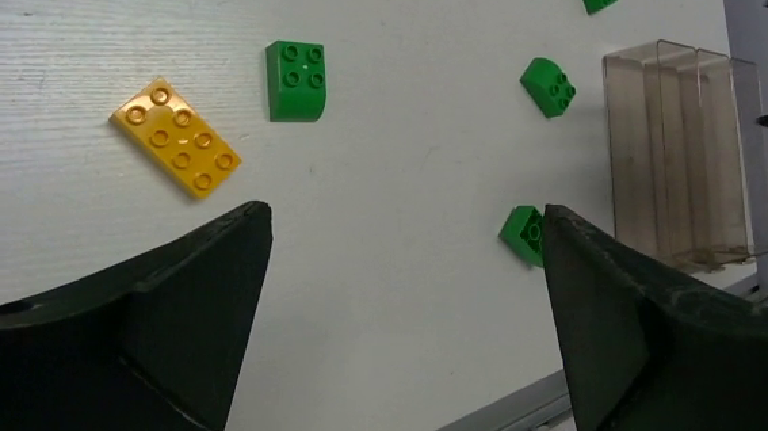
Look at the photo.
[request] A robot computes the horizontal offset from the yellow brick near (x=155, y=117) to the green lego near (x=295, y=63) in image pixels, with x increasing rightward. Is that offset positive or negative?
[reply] positive
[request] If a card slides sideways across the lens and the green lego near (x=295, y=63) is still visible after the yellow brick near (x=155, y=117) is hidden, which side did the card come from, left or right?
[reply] left
